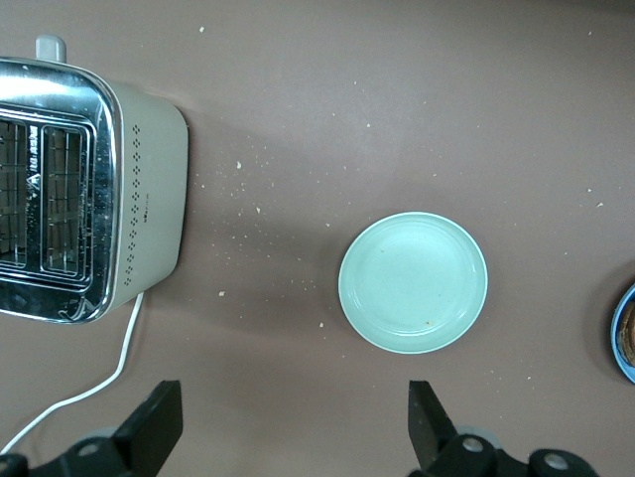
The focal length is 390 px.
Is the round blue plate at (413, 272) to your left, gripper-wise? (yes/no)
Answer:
no
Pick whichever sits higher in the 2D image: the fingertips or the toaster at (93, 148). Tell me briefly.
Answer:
In the 2D image, the toaster at (93, 148) appears higher than the fingertips.
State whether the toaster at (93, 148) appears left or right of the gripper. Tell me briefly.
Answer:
Left!
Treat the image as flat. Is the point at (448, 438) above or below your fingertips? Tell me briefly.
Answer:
The point at (448, 438) appears below the fingertips in the image.
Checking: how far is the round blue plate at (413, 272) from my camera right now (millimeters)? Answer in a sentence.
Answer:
I'd estimate 534 mm.
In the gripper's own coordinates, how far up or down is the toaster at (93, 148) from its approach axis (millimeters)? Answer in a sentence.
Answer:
It's 131 mm up.
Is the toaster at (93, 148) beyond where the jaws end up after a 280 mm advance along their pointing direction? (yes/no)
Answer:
no
